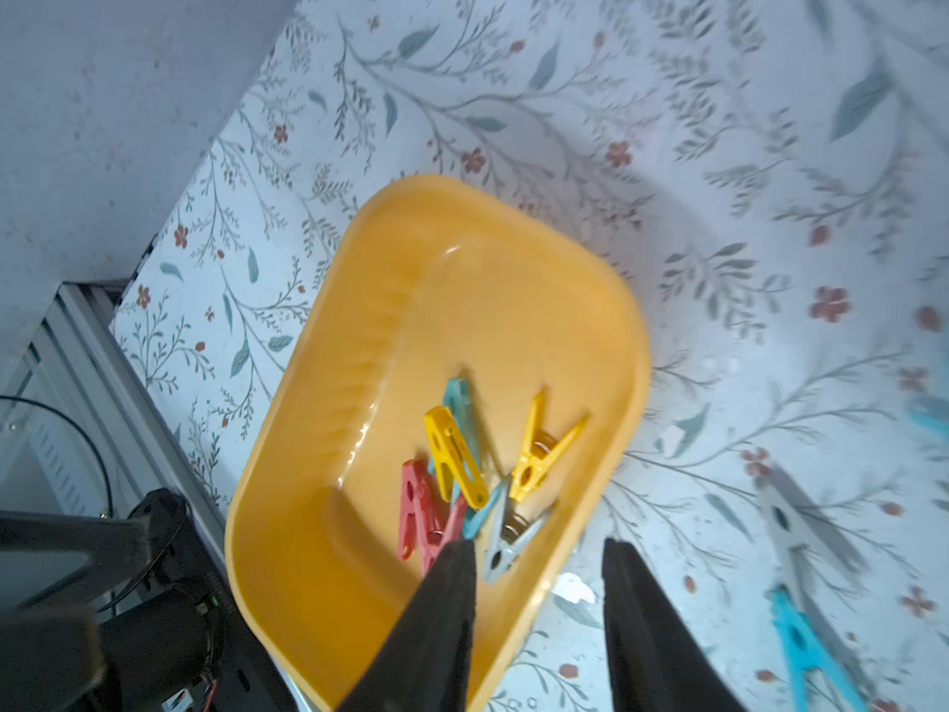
To reach the grey clothespin at pixel (x=798, y=530) starting at the yellow peg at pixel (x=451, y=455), which would be the wrong way to move in the image, right or left?
Answer: left
Which gripper side, right or left, should face the yellow peg for a sideways push, as the camera sees it?
Answer: left
Which way would a fan aimed from the grey clothespin at pixel (x=798, y=530) at the yellow clothespin at pixel (x=543, y=450) push the air, right or left as seen by the camera?
Answer: left
